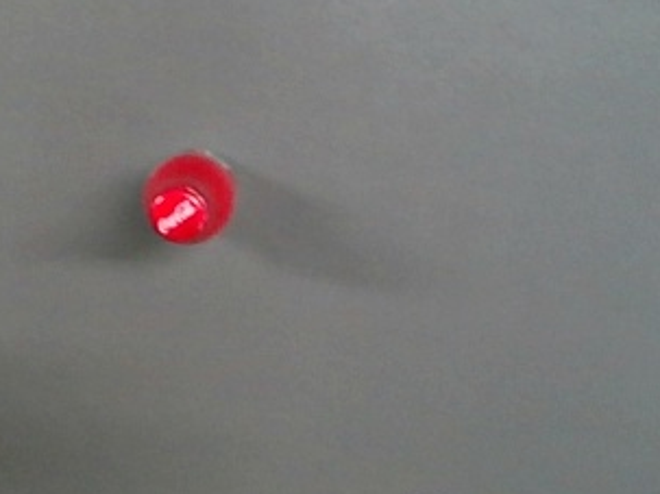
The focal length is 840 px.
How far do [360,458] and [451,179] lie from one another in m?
0.210

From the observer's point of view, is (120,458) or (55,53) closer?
(55,53)

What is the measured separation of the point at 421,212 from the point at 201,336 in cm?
17.7

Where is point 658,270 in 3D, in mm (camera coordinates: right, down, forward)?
(227, 16, 629)

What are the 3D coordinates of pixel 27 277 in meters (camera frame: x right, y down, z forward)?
(-0.214, 0.022, 0.571)

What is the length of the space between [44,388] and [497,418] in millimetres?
326

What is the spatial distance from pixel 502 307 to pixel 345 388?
12.4 cm

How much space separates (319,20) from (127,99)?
142 mm

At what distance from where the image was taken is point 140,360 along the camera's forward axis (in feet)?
1.934

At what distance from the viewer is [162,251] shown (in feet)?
1.907

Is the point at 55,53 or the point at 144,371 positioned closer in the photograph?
the point at 55,53

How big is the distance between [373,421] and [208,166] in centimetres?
22.6

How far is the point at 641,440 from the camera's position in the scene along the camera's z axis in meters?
0.645

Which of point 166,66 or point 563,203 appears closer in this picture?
point 166,66

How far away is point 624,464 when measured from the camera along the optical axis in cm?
64.5

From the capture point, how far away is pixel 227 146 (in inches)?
22.75

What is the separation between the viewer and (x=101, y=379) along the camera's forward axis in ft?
1.928

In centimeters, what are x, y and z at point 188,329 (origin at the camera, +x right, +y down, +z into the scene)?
(-10.1, 5.9, 59.1)

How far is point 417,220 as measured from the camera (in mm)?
602

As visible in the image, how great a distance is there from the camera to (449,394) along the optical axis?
0.622 meters

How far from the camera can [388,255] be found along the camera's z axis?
603mm
